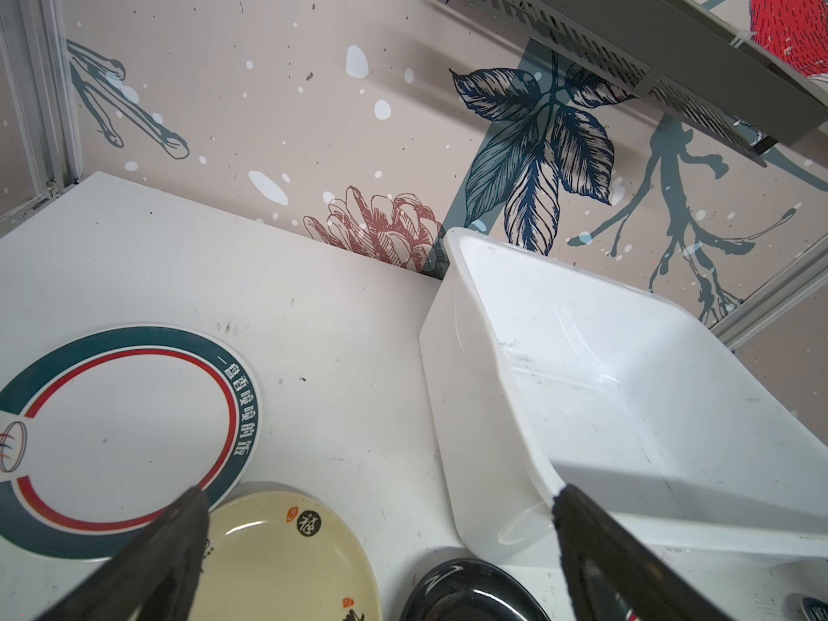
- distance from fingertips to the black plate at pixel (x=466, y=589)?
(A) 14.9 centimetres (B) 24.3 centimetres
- B
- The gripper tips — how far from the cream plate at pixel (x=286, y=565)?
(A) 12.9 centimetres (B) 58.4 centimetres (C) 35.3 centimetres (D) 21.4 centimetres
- D
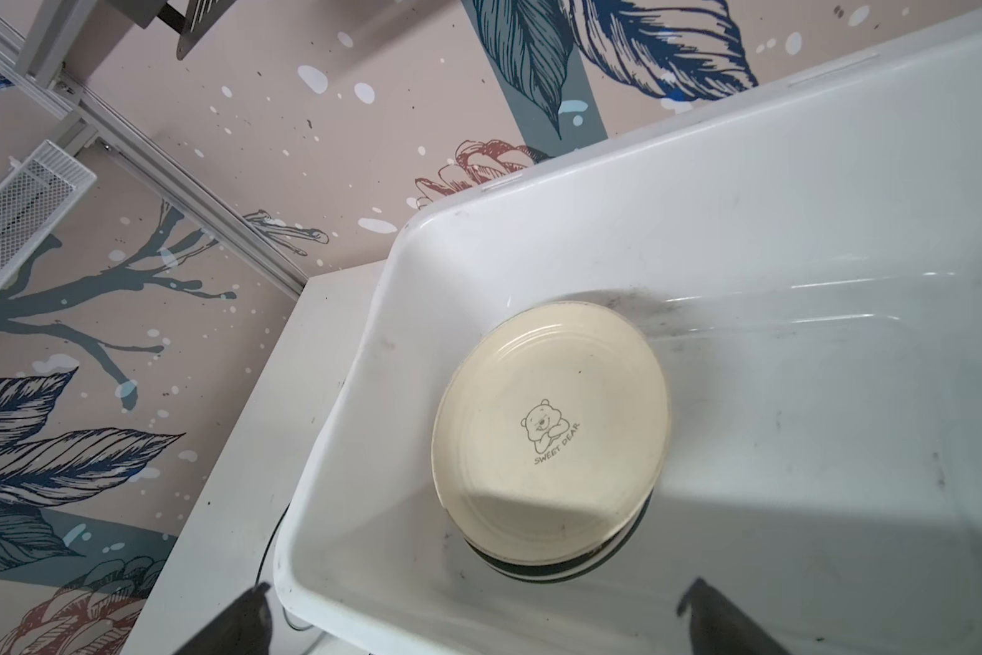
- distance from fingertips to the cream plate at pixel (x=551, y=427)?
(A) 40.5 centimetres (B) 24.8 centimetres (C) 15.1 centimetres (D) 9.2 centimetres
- B
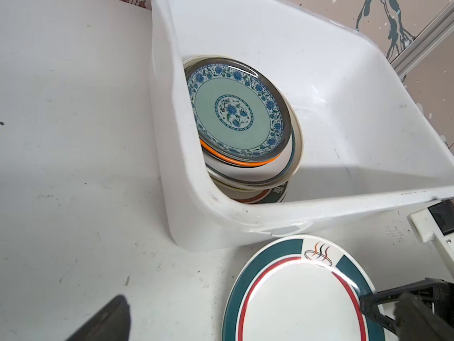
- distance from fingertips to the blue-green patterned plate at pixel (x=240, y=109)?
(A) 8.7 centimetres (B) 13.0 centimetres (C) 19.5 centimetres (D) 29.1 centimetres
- D
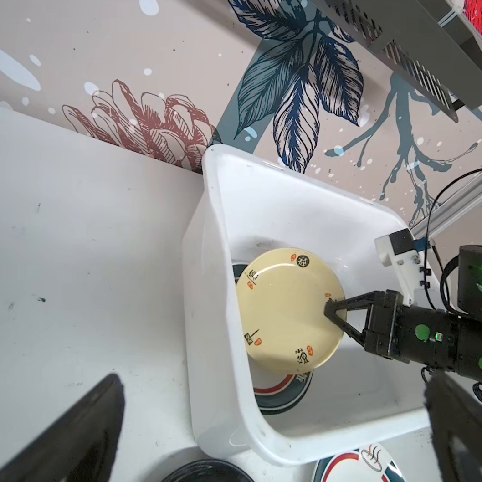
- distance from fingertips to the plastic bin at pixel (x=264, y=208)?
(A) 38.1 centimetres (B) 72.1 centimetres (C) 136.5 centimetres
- A
